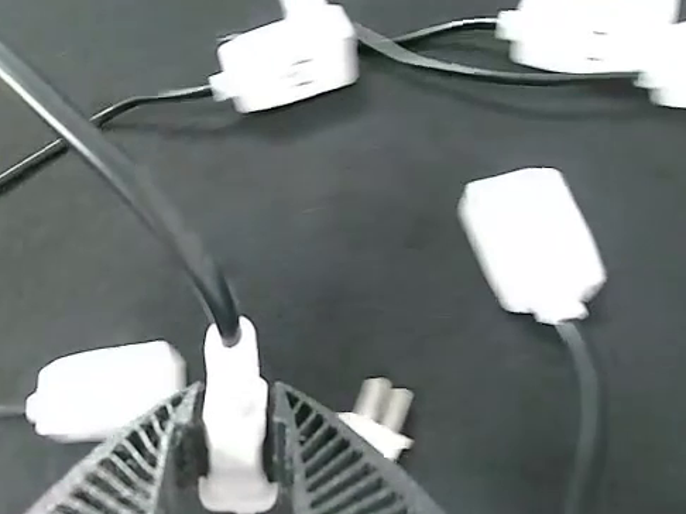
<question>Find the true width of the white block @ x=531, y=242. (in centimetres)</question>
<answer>The white block @ x=531, y=242 is approximately 4.0 centimetres in width.</answer>
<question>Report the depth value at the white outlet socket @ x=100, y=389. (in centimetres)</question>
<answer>The camera sees the white outlet socket @ x=100, y=389 at a depth of 23.3 centimetres.</answer>
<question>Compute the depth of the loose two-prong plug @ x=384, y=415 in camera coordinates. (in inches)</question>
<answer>The distance from the camera to the loose two-prong plug @ x=384, y=415 is 8.8 inches.</answer>
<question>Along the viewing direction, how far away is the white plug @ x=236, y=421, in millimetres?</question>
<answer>In camera coordinates, the white plug @ x=236, y=421 has a depth of 126 millimetres.</answer>
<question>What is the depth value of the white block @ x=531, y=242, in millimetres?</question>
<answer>The white block @ x=531, y=242 is at a depth of 228 millimetres.</answer>
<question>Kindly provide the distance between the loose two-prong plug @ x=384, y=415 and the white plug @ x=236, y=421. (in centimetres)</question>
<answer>Taking depth into account, the loose two-prong plug @ x=384, y=415 and the white plug @ x=236, y=421 are 11.1 centimetres apart.</answer>
